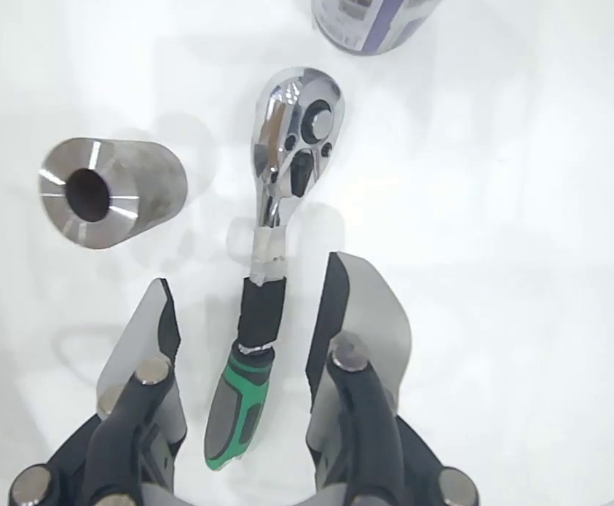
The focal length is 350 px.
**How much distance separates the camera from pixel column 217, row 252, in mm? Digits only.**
173

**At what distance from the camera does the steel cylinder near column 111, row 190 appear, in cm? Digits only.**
11.4

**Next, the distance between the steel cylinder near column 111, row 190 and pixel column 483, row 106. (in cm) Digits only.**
14.8

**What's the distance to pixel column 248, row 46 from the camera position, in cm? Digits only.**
14.7

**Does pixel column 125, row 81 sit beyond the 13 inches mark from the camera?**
No.

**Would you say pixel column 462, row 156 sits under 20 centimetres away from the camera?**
Yes.

